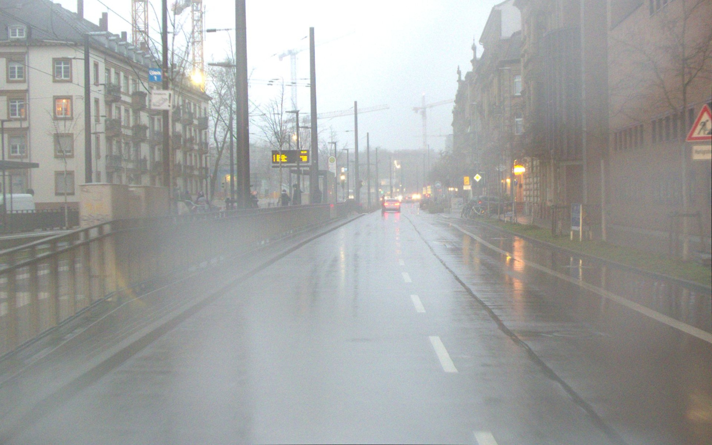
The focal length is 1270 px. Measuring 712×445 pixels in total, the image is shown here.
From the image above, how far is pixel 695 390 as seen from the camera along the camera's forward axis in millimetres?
26119

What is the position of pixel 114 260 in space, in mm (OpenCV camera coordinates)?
(-2689, 475, 14260)

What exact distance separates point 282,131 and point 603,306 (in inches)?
912

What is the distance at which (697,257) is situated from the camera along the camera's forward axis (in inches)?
1071

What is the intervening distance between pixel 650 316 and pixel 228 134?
35.3 ft

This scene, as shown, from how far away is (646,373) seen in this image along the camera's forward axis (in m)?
26.0

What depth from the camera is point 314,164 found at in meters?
56.2

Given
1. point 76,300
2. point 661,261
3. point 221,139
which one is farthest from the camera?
point 661,261

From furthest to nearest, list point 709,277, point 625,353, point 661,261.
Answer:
point 661,261 → point 625,353 → point 709,277

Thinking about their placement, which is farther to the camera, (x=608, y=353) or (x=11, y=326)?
(x=608, y=353)

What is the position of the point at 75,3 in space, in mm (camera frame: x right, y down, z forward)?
(-4230, -3235, 19339)

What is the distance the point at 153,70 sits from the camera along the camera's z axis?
773 inches

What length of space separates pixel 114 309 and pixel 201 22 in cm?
670

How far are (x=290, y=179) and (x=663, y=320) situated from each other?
23355 millimetres

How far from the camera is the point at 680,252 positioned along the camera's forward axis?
26126 millimetres

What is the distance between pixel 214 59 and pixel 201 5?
2.78ft

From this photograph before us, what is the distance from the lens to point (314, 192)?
2143 inches

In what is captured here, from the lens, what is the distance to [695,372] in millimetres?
26174

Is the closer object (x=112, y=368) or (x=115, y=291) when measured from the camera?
(x=112, y=368)

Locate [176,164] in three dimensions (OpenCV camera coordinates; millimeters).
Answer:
(-2743, -825, 19665)

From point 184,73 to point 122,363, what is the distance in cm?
903

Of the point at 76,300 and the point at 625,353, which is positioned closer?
the point at 76,300

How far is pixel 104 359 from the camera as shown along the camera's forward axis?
11.8 meters
